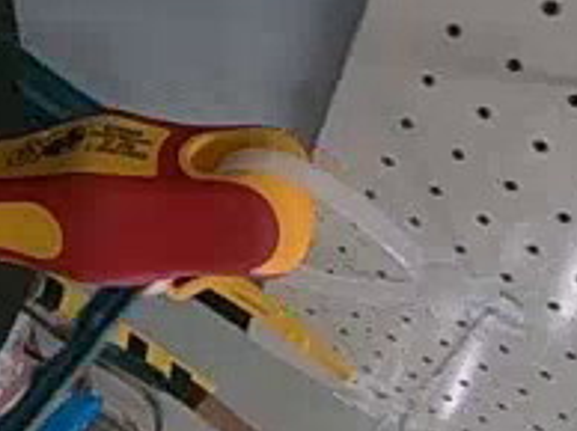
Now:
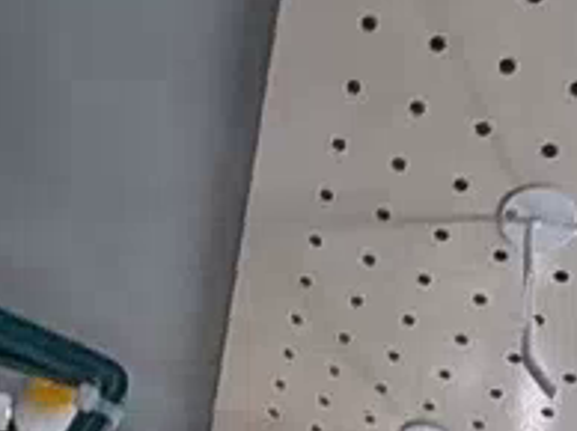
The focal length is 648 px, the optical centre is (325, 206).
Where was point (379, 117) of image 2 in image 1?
out of view
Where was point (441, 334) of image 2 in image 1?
[543, 208]
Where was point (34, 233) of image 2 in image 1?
[124, 19]
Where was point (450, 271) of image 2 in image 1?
[574, 143]
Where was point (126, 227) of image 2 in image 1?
[221, 29]
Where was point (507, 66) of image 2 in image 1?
out of view
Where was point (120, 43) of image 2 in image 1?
out of view
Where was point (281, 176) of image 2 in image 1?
out of view
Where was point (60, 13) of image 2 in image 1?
out of view
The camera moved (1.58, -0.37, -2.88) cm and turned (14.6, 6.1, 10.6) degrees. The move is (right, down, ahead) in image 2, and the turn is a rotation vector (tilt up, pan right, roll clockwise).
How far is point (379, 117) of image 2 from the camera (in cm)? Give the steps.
Match in image 1: out of view, so can't triangulate
Estimated depth ≈ 28.4 cm
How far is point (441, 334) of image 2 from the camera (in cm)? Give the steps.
Match in image 1: (543, 208)
Lens distortion: small
Corrected for the turn = (543, 208) rotated by (-14.6, -6.1, -10.6) degrees = (485, 339)
Shift in x = 485 - 441 = 44 px
Pixels from centre = 485 - 325 = 160 px
Depth = (focal length · move right - pixels from centre · move ahead) / shift = (648 · 1.58 - 160 · (-2.88)) / 44 = (1023.84 - (-460.8)) / 44 = 1484.64 / 44 = 33.7 cm
